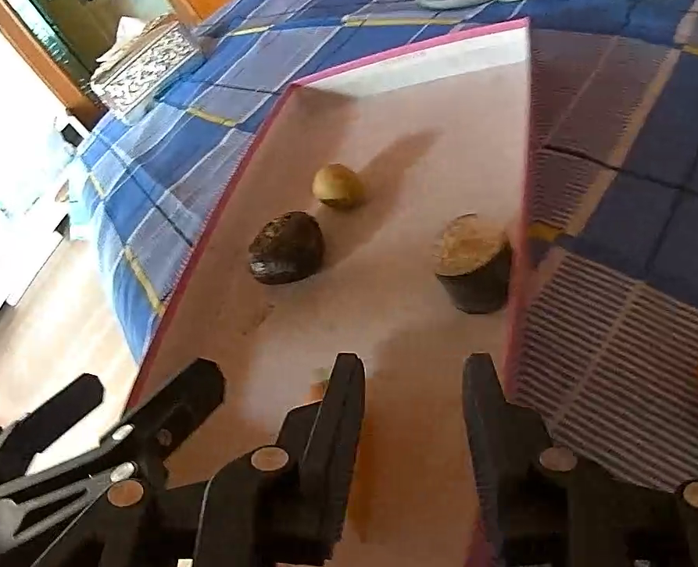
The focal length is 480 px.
Point x=538, y=215 is at a depth of 21 cm.
Point x=517, y=244 is at a depth of 17 cm.
Point x=506, y=19 is at a depth of 31 cm.
Point x=520, y=428 is at a depth of 8 cm.
Point x=157, y=243 is at a depth of 38 cm.
Point x=636, y=56 is at a depth of 22 cm.
Point x=239, y=58 appears at a camera distance of 58 cm.
